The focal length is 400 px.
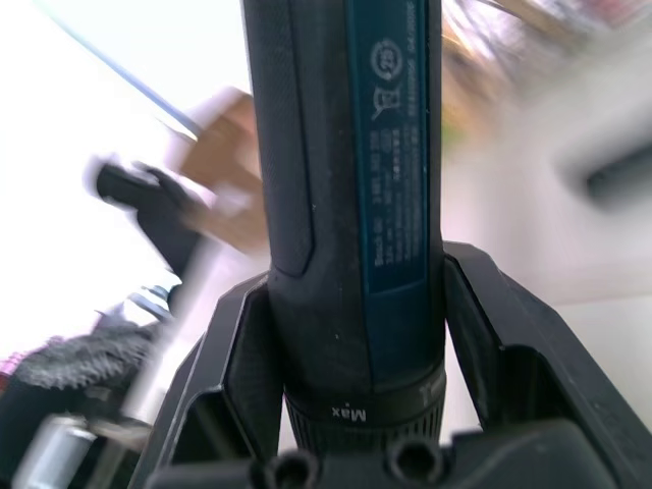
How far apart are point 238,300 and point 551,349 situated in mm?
54

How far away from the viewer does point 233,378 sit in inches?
2.39

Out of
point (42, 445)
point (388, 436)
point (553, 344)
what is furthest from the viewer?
point (42, 445)

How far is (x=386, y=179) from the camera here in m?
0.06

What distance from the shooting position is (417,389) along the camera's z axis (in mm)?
79

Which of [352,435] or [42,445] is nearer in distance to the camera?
[352,435]

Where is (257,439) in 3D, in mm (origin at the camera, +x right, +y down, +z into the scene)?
(-12, 33, 66)

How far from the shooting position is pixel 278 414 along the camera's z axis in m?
0.08

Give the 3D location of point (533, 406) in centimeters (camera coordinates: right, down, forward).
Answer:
(3.1, 2.5, 6.0)

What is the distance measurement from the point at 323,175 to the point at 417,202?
0.053 ft

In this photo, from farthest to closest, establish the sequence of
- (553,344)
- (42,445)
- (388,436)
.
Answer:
(42,445), (388,436), (553,344)

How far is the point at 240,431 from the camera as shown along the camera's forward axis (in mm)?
62

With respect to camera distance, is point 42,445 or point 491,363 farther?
point 42,445

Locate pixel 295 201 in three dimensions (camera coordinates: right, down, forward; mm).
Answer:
(-5, -7, 64)

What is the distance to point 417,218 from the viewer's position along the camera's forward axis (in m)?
0.07

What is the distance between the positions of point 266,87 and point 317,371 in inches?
2.02

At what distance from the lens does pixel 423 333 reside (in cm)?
7.5

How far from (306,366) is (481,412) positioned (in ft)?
0.11

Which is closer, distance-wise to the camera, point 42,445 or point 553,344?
point 553,344

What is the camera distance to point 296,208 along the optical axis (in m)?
0.06

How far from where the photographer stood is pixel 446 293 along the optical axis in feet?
0.26

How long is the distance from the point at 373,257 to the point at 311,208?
1.3 cm
